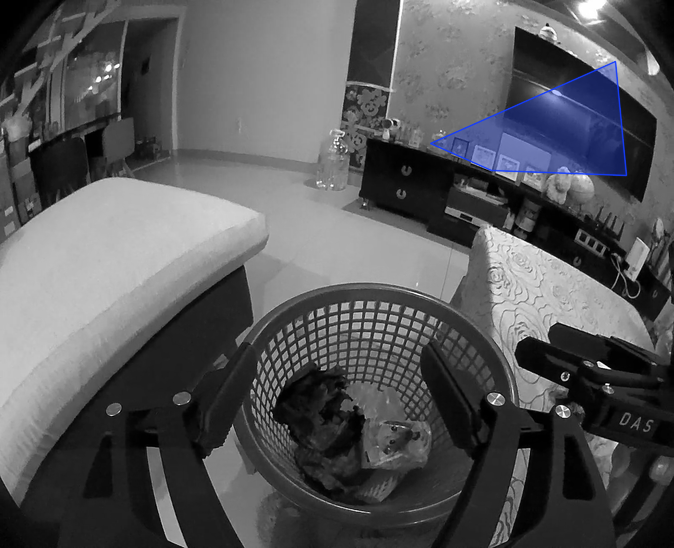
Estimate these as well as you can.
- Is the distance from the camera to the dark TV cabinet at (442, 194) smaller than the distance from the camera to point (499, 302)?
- nope
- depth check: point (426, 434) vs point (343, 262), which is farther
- point (343, 262)
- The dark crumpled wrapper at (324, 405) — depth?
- 20.4 cm
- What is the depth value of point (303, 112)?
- 181.5 cm
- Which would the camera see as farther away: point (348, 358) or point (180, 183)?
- point (180, 183)
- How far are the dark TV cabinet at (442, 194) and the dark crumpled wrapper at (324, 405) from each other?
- 136.9 cm
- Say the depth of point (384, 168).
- 134.2 cm
